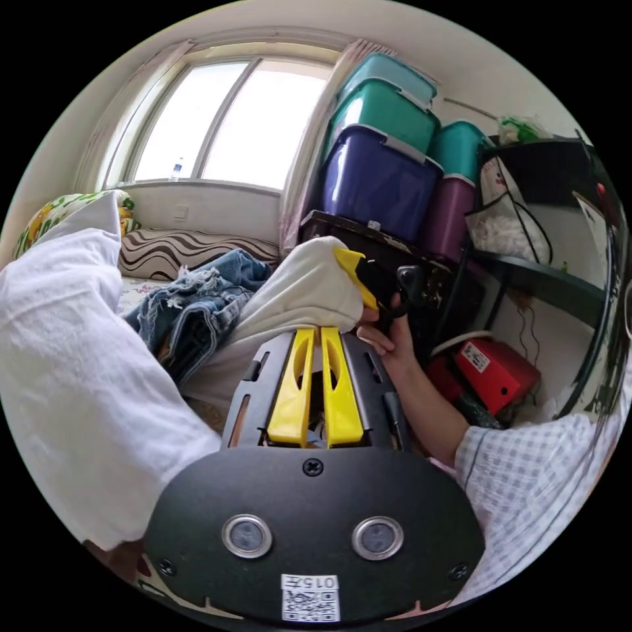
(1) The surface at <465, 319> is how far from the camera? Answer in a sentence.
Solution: Relative to the camera, the surface at <465, 319> sits at a depth of 0.601 meters.
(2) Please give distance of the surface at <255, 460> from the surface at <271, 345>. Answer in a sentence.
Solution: Going straight from the surface at <255, 460> to the surface at <271, 345> covers 0.063 meters.
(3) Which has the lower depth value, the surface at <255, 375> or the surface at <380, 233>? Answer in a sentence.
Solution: For the surface at <255, 375> versus the surface at <380, 233>, closer to the camera is the surface at <255, 375>.
